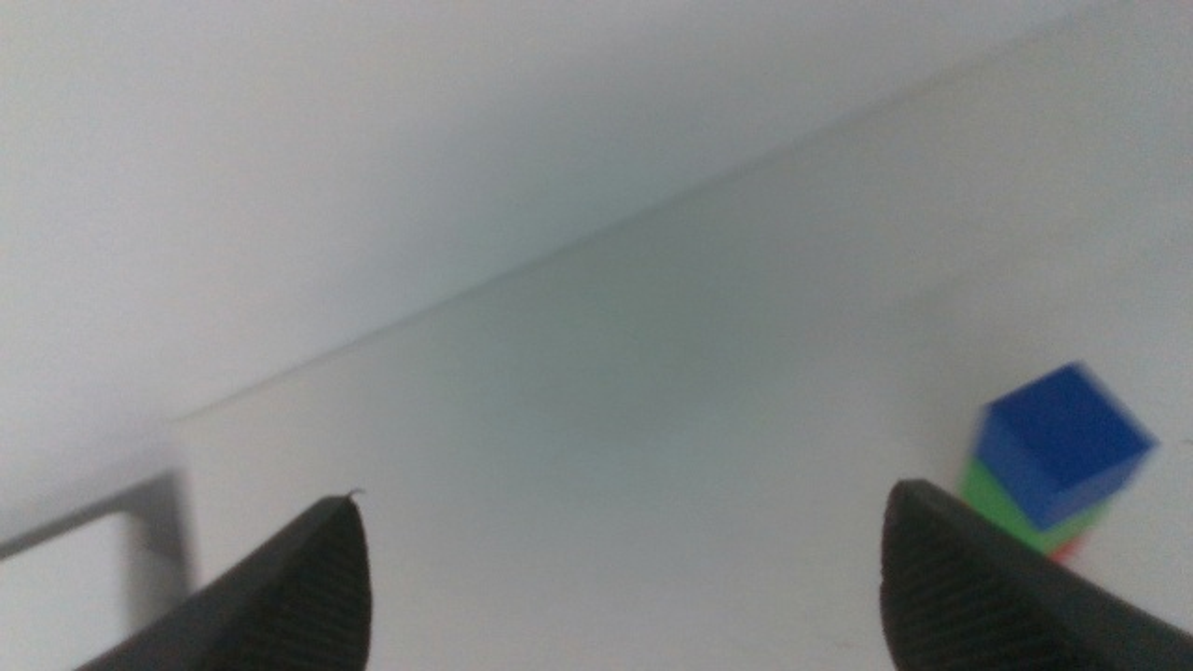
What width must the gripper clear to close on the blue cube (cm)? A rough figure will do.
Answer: 6 centimeters
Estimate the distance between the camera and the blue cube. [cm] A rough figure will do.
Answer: 36 centimeters
